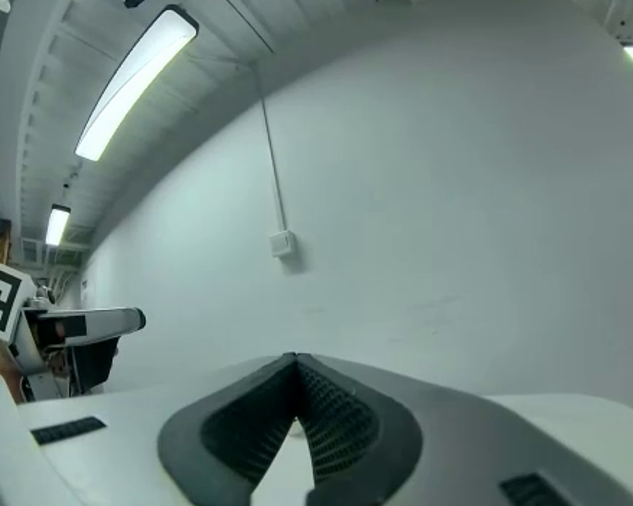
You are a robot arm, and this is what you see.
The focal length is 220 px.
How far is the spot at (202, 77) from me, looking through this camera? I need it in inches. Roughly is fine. 44
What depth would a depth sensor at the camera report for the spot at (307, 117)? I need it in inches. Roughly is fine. 36
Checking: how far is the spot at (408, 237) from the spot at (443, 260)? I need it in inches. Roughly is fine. 5
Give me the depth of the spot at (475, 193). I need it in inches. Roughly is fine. 24
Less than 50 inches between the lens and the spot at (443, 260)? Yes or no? Yes
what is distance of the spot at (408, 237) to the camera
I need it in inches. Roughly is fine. 27
